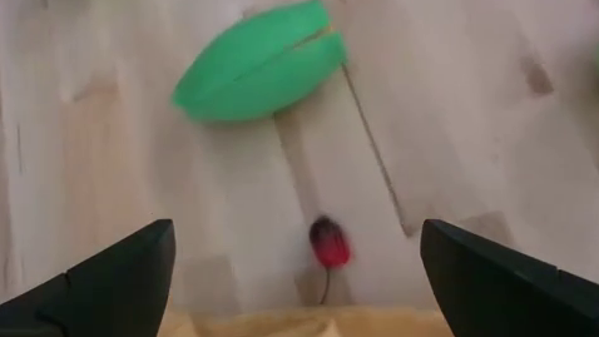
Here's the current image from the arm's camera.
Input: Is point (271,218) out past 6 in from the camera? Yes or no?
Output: Yes.
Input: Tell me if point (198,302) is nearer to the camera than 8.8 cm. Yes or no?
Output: No.
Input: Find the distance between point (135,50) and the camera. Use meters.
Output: 0.252 m.
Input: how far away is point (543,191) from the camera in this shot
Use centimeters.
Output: 19.0 cm.
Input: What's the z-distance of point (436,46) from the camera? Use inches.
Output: 8.4 in.
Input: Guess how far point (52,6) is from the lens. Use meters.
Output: 0.276 m.
